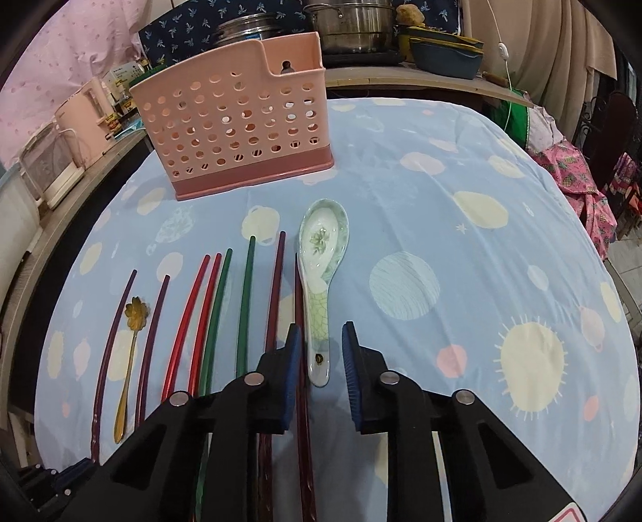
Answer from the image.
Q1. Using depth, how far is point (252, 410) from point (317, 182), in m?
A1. 0.201

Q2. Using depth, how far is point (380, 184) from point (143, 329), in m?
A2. 0.236

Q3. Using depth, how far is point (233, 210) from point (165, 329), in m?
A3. 0.121

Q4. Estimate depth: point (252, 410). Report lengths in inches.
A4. 2.6

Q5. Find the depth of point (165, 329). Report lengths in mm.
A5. 153

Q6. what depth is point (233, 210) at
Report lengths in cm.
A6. 21.4

